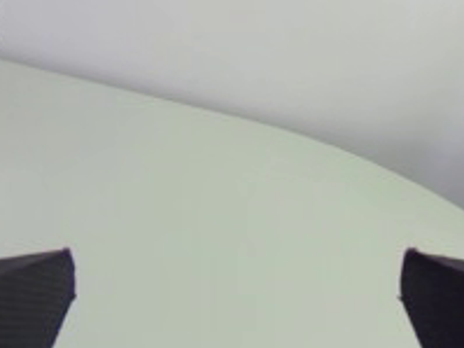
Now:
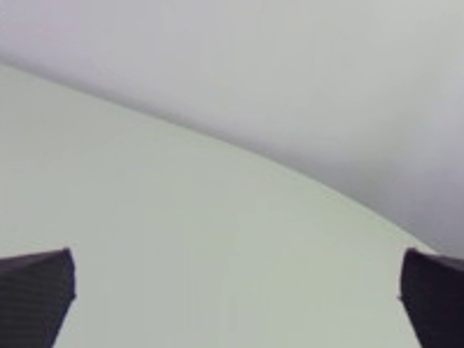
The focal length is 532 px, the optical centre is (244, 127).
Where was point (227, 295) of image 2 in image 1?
[268, 305]
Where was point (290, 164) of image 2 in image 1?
[326, 142]
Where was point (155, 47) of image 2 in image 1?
[176, 34]
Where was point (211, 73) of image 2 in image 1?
[237, 56]
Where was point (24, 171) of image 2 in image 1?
[50, 188]
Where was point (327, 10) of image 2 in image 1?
out of view
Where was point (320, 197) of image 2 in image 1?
[359, 178]
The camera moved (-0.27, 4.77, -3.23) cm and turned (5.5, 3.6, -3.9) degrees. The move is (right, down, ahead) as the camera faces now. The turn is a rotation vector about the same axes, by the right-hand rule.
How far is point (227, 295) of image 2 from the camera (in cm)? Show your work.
Match in image 1: (268, 305)
Lens distortion: too large to triangulate
Depth by eye ≈ 47.1 cm
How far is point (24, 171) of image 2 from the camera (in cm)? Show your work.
Match in image 1: (50, 188)
Lens distortion: too large to triangulate
Depth by eye ≈ 51.1 cm
